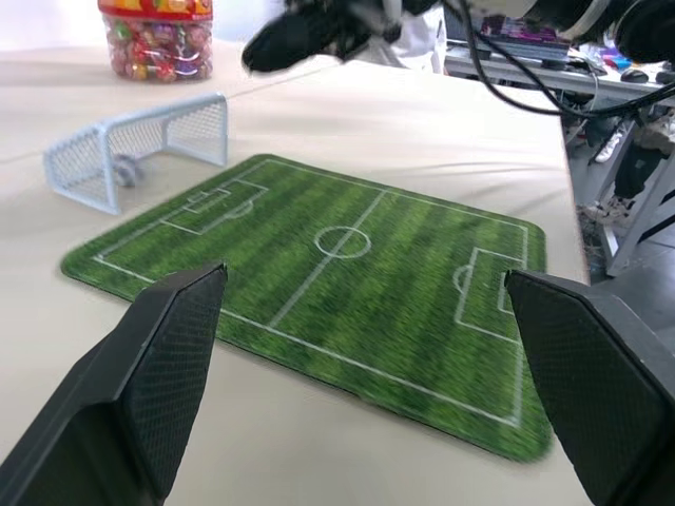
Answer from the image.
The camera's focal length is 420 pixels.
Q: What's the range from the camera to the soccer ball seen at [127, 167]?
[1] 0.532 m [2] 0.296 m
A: 2
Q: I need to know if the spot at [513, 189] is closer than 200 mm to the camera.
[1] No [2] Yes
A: 1
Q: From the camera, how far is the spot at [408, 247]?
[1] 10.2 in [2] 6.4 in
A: 1
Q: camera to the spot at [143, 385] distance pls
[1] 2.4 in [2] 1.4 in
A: 1
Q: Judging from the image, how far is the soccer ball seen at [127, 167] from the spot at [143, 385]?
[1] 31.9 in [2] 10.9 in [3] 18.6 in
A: 2
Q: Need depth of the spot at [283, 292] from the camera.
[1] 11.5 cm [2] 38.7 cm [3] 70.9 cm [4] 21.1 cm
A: 4
